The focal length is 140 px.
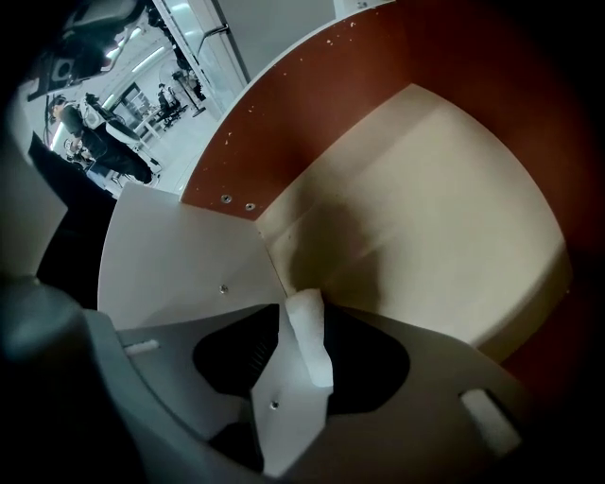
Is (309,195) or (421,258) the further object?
(309,195)

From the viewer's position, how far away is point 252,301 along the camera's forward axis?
0.121 metres

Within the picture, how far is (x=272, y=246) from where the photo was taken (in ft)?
0.552

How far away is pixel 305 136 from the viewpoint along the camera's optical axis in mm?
112

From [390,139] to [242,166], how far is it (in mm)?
137

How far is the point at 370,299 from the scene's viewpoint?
0.350ft

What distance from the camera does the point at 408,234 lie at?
0.309 feet

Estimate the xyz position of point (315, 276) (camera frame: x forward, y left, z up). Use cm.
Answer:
(13.6, -1.1, -3.8)

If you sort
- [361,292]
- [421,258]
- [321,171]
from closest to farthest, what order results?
[421,258] < [361,292] < [321,171]

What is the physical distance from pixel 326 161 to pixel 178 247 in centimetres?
15.8

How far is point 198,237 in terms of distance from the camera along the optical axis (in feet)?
0.373

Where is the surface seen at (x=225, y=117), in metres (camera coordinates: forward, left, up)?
(0.076, 0.056, 0.085)

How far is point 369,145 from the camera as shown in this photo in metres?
0.112

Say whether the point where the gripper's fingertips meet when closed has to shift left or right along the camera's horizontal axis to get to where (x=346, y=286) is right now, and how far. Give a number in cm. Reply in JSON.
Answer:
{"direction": "right", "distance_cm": 4.4}

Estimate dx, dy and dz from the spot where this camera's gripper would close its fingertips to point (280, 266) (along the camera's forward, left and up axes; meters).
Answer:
(0.054, 0.020, 0.020)

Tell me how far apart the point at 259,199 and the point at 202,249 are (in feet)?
0.265

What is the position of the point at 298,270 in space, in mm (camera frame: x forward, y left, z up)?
(148, 6, -35)

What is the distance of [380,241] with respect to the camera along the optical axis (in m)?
0.106

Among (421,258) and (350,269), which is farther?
(350,269)

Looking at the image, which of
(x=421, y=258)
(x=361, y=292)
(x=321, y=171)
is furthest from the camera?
(x=321, y=171)

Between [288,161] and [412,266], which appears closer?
[412,266]

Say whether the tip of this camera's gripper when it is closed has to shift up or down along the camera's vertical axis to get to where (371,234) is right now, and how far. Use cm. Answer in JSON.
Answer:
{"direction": "up", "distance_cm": 5.5}

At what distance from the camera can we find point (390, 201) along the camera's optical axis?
0.338 ft

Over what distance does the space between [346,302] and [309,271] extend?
0.046 m

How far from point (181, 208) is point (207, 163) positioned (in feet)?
0.178

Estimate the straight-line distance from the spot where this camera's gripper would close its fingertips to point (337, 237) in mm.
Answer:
67
